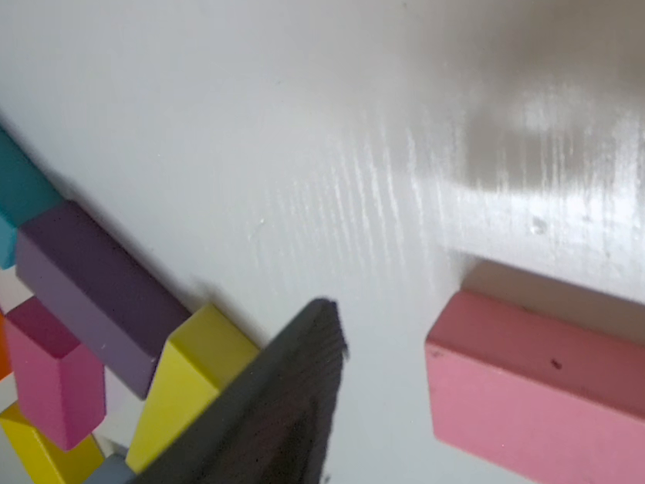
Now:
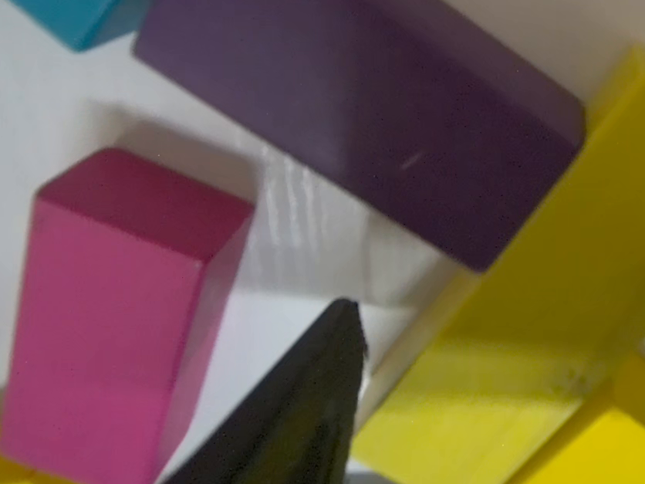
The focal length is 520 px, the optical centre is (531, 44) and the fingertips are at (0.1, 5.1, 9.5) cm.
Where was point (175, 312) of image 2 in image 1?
[56, 376]
